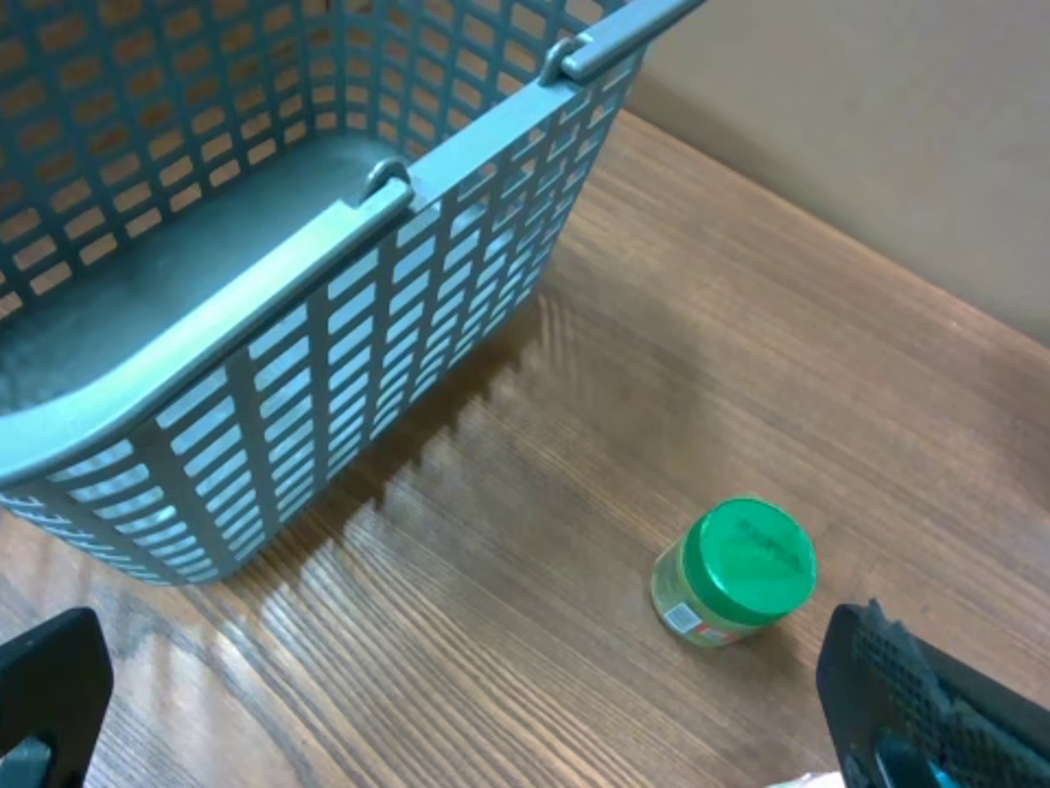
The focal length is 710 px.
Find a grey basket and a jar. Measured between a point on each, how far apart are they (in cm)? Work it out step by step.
Grey basket: pixel (162, 226), depth ≈ 53.0 cm
Jar: pixel (736, 572), depth ≈ 37.5 cm
Gap in the image plane ≈ 43.1 cm
Depth gap = 53.0 − 37.5 = 15.5 cm
Total distance = √(gap in the image plane² + depth gap²) = √(43.1² + 15.5²) = 45.8 cm
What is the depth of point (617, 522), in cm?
47.5
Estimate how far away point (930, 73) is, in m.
0.535
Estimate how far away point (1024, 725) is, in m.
0.063
